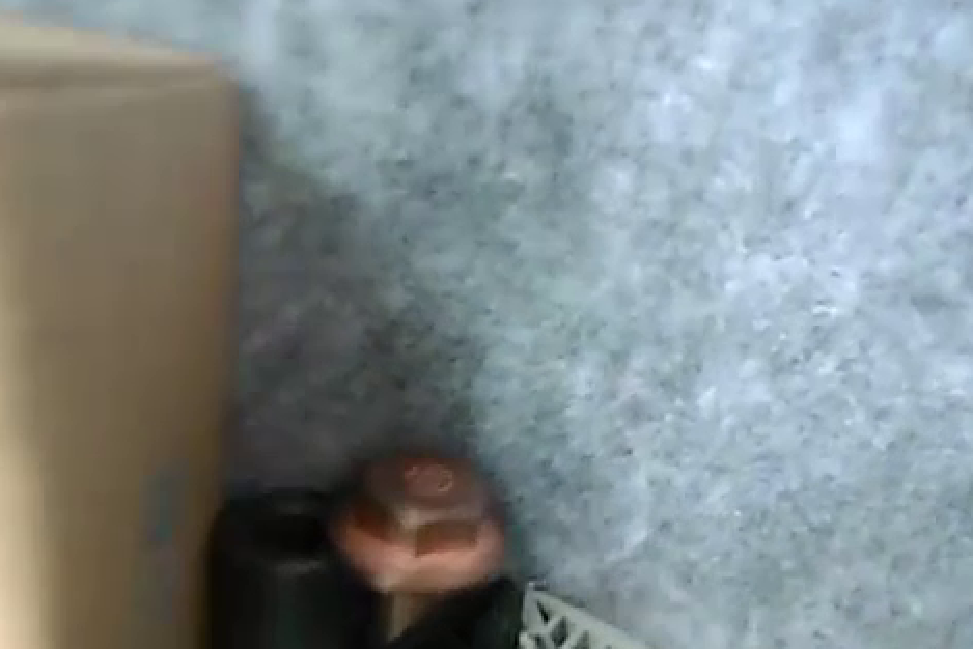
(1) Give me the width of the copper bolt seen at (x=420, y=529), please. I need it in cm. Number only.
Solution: 1.7
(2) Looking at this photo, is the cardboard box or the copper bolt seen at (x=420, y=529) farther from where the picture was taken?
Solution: copper bolt
